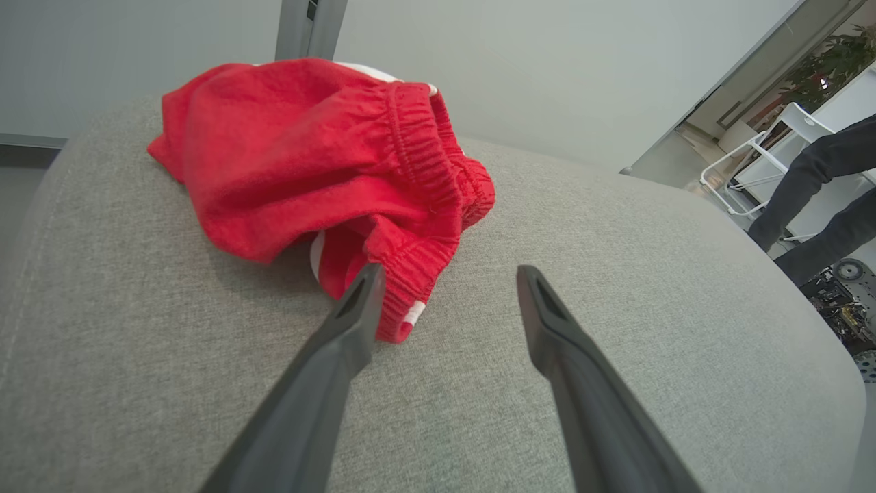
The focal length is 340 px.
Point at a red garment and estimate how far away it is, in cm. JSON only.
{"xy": [308, 148], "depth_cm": 12.5}
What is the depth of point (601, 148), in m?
0.937
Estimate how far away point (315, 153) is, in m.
0.124
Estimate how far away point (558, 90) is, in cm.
71.9
